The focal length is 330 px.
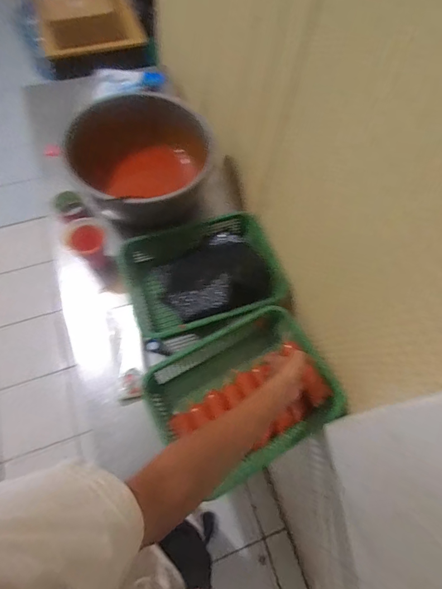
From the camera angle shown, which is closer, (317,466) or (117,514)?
(117,514)

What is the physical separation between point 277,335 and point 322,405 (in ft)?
0.580

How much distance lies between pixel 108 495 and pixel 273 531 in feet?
4.336

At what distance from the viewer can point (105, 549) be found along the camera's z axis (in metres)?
0.245

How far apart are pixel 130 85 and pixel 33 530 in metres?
1.256

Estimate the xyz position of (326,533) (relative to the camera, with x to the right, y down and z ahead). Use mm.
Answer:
(265, 602, 839)

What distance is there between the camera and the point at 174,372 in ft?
2.357

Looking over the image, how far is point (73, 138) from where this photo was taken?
842 mm

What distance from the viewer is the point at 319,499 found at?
31.53 inches

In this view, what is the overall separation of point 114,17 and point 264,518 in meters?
2.089

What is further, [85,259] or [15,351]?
[15,351]

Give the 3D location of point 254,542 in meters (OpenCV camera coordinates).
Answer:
(0.130, 0.971, 1.303)

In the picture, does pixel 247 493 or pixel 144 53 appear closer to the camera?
pixel 247 493

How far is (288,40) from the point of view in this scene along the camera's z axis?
503mm

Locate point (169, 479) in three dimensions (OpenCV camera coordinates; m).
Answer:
(-0.055, 0.200, 0.360)

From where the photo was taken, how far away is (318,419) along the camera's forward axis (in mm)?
673

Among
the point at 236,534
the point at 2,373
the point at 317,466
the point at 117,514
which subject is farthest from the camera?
the point at 2,373

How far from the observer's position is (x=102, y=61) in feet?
5.039

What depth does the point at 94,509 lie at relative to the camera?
0.876 ft

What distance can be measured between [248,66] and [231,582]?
161.4 cm

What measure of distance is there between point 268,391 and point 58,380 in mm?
1373

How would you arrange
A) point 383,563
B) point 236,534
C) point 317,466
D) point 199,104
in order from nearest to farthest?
point 383,563, point 317,466, point 199,104, point 236,534

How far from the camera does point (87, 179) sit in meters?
0.912
